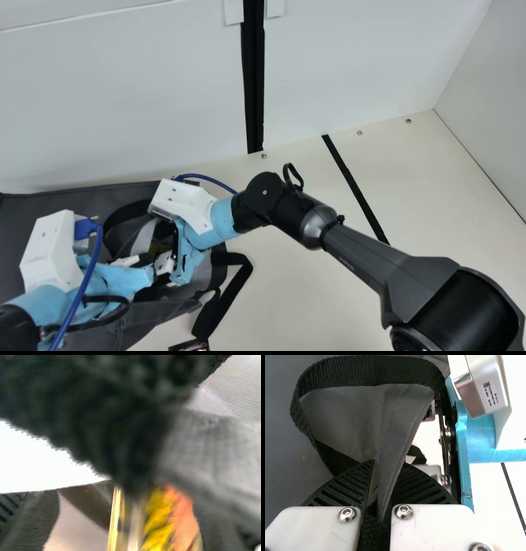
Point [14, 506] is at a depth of 9.0 cm.
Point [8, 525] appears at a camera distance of 8.1 cm.
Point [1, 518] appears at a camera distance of 8.4 cm.
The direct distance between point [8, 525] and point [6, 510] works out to 0.8 cm.
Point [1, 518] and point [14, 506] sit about 0.7 cm from each other.
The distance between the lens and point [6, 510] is 8.7 cm.
